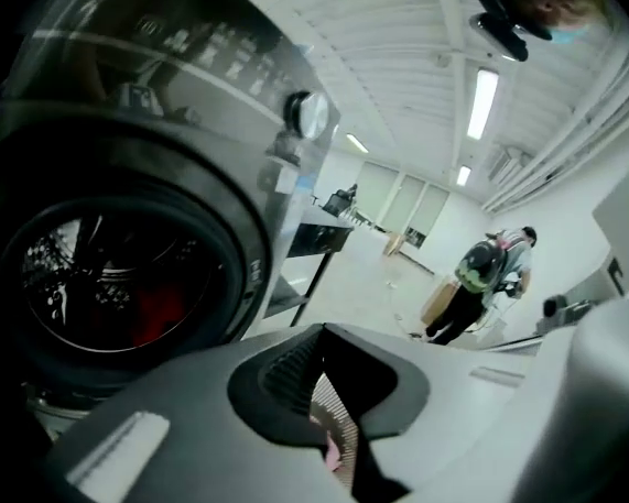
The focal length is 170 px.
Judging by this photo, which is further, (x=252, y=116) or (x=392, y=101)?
(x=392, y=101)

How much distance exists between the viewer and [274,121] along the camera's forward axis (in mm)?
158

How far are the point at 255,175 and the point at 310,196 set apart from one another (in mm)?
146

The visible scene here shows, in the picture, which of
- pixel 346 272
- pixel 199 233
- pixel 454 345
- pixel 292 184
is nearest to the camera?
pixel 199 233

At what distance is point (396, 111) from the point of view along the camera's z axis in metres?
2.352

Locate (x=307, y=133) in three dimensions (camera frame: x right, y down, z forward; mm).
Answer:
(-10, -155, 190)

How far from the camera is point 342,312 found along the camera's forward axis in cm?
166.5

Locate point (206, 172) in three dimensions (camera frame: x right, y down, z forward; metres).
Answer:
(-0.107, -0.077, 0.139)

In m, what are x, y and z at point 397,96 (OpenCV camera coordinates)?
(1.327, -2.555, 1.912)

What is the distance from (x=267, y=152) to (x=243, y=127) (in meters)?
0.043

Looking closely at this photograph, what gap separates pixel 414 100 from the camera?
1.808 meters

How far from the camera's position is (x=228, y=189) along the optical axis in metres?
0.170

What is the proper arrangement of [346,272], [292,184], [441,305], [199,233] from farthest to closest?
[346,272]
[441,305]
[292,184]
[199,233]

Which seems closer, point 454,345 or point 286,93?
point 286,93

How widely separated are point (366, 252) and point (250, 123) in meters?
3.300

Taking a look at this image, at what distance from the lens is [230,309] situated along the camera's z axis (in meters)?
0.306

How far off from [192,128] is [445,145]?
13.981 ft

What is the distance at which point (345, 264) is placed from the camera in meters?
2.836

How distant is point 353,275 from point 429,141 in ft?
10.953

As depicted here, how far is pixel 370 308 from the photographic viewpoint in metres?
1.897

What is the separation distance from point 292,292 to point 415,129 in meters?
3.850

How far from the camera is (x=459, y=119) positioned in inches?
56.00

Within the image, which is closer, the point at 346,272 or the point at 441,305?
the point at 441,305
